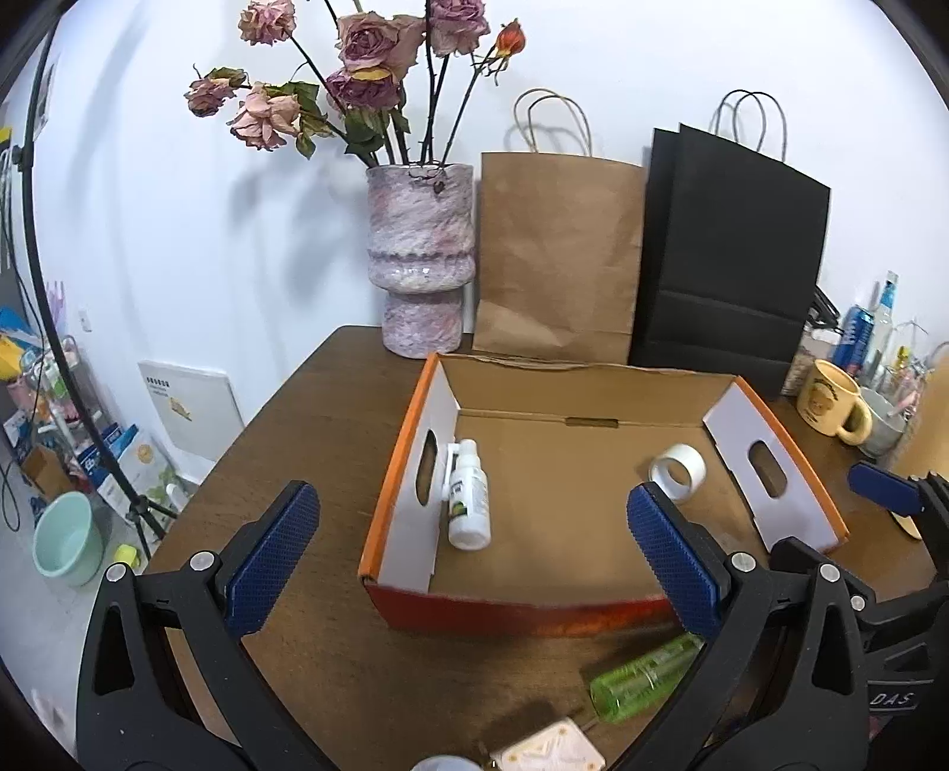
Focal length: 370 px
**Question:** If a tool sweeps the pink fuzzy vase rightward in the camera image, does the pink fuzzy vase get closer to the tape roll?
**Answer:** yes

**Question:** If the wrist camera were aimed at the tape roll, which way should it pan to aim at the pink fuzzy vase, right or left?
**Answer:** left

**Question:** If paint floods the photo upward from the bottom, does the tape roll stay clear of it longer than the pink fuzzy vase?
**Answer:** no

